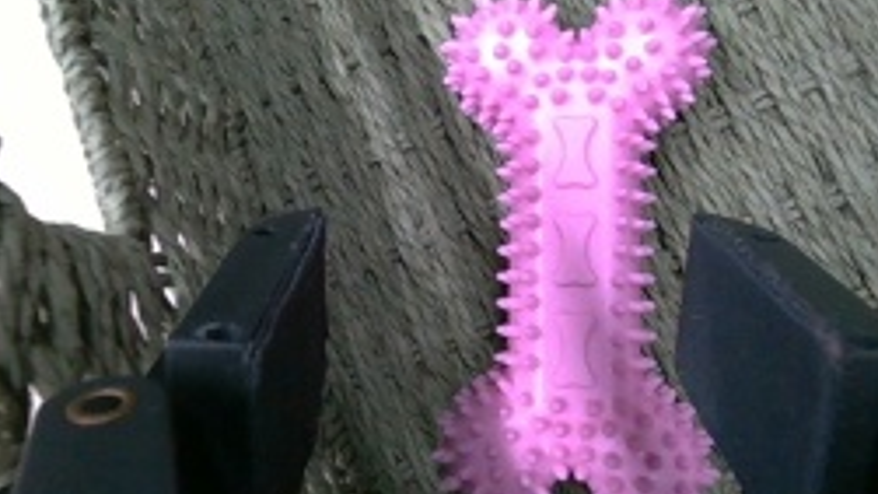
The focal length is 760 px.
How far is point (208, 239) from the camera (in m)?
0.16
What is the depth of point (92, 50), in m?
0.15
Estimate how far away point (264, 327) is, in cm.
7.3
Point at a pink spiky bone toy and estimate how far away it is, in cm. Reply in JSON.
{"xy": [582, 250], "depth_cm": 15.6}
